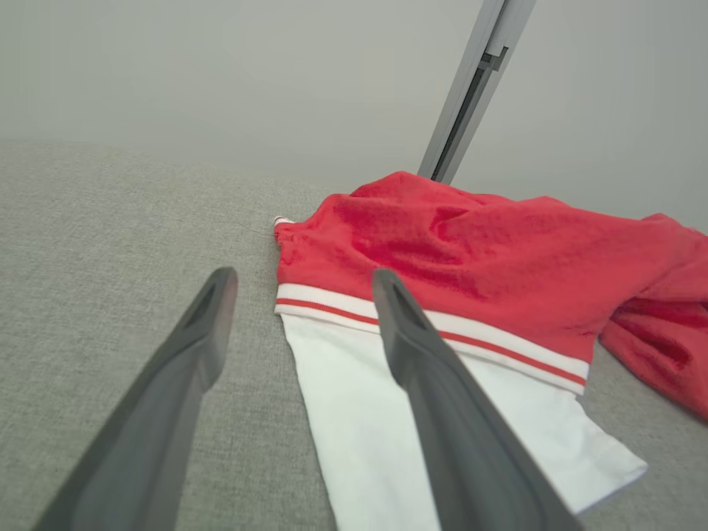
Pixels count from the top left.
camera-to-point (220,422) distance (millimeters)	142
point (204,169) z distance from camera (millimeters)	308
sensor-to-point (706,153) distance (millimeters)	674
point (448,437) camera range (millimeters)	65
